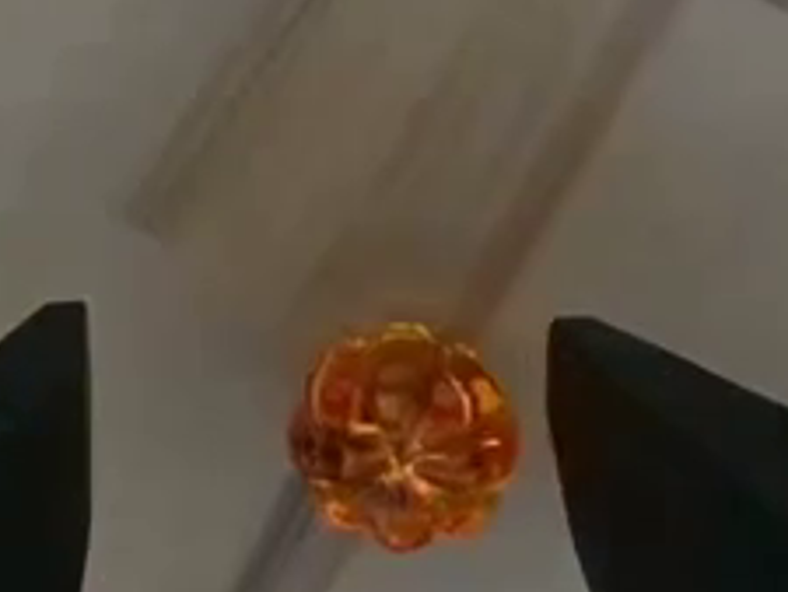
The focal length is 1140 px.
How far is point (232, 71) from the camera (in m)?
0.12
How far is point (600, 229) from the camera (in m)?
0.12
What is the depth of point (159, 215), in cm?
12.0
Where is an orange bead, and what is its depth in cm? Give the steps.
Position in the image: (401, 429)
Endpoints: (305, 398), (511, 477)
Size in pixels = sqrt((511 - 305)**2 + (477 - 398)**2) = 221 px
True size ~ 2.3 cm
Distance from the camera = focal length * true size / size in pixels = 1140 * 2.3 / 221 = 11.9 cm
